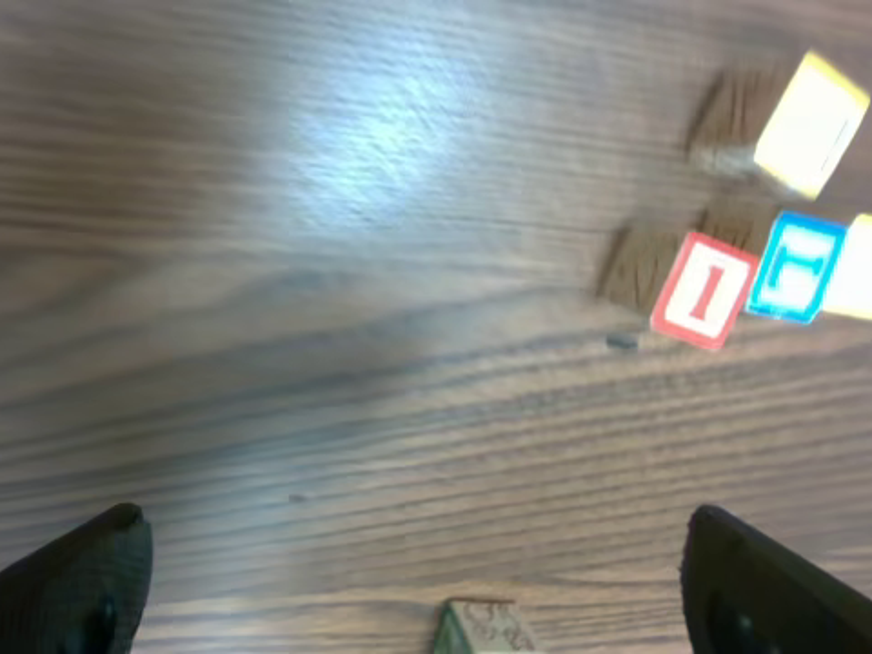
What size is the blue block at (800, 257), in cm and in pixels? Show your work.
Actual span ~ 3.4 cm
Endpoints: (778, 319), (814, 218)
Span in pixels = sqrt((814 - 778)**2 + (319 - 218)**2) = 107 px
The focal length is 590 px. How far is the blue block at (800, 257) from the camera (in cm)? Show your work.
Distance = focal length * actual span / span in pixels = 590 * 3.4 / 107 = 18.7 cm
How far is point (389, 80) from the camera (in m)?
0.172
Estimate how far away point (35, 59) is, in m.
0.150
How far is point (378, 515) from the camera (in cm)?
21.2
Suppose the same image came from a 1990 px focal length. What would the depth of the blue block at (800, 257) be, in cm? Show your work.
Distance = focal length * actual span / span in pixels = 1990 * 3.4 / 107 = 63.2 cm
